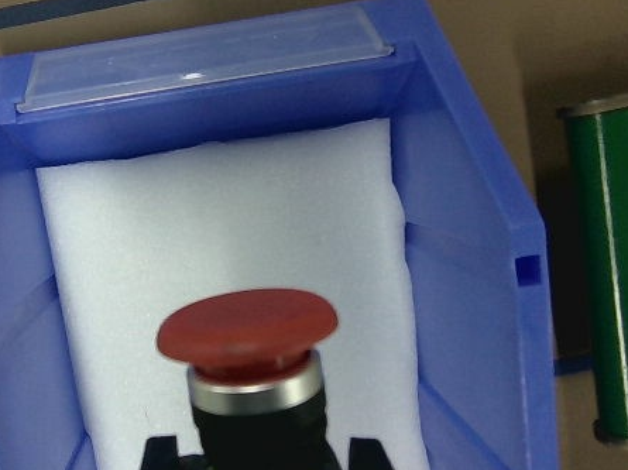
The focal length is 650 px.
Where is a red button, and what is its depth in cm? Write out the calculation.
Pixel: (253, 335)
Opposite edges: (159, 350), (336, 321)
Apparent size = sqrt((336 - 159)^2 + (350 - 321)^2) = 179 px
Physical size ≈ 4.3 cm
Distance = focal length * physical size / apparent size = 650 * 4.3 / 179 = 15.6 cm
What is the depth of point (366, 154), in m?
0.307
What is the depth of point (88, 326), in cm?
31.6
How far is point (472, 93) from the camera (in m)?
0.252
